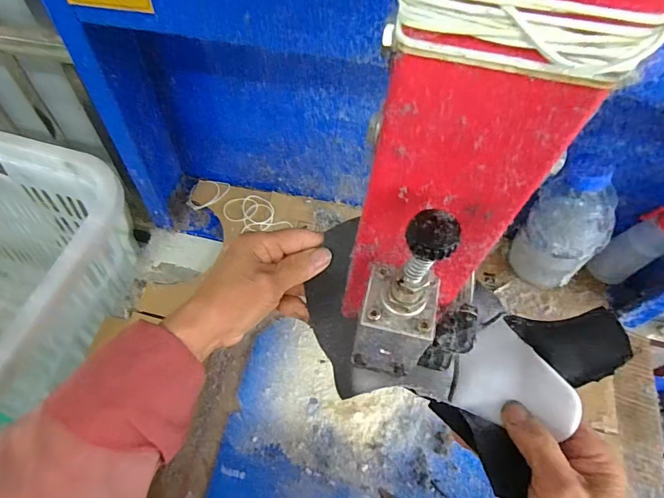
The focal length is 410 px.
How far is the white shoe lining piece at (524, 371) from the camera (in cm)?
30.2
